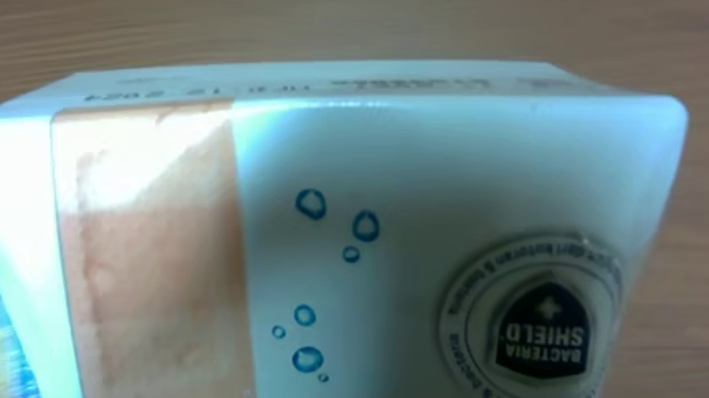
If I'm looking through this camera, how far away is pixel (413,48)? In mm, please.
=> roughly 333 millimeters
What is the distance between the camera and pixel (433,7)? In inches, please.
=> roughly 13.2 inches
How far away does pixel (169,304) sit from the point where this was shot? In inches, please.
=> roughly 2.4 inches
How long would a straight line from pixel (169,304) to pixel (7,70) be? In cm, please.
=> roughly 35.4 centimeters
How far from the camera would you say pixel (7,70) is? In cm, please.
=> roughly 33.2 centimeters
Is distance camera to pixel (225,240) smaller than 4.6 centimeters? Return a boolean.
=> false
